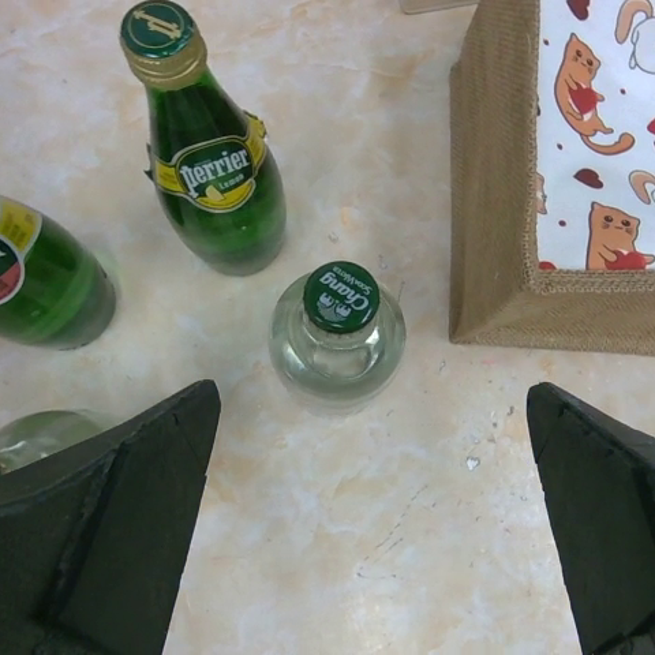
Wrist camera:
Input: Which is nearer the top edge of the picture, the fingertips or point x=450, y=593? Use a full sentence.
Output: The fingertips are closer to the top edge than point x=450, y=593.
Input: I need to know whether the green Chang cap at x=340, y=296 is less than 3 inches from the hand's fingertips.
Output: yes
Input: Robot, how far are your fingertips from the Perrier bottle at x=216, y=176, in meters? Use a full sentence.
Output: The Perrier bottle at x=216, y=176 lies roughly 0.148 meters from the fingertips.
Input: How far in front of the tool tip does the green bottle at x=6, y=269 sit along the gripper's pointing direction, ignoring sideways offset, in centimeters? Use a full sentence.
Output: Counting only the direction the gripper points, the green bottle at x=6, y=269 is ahead of the jaw tips by 8.9 centimeters.
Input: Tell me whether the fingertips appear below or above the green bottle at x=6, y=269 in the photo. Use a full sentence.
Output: In the photo, the fingertips are below the green bottle at x=6, y=269.
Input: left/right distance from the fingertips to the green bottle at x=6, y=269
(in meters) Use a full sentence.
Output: Centering the tool tip on the green bottle at x=6, y=269 calls for a sideways translation of 0.164 meters left.
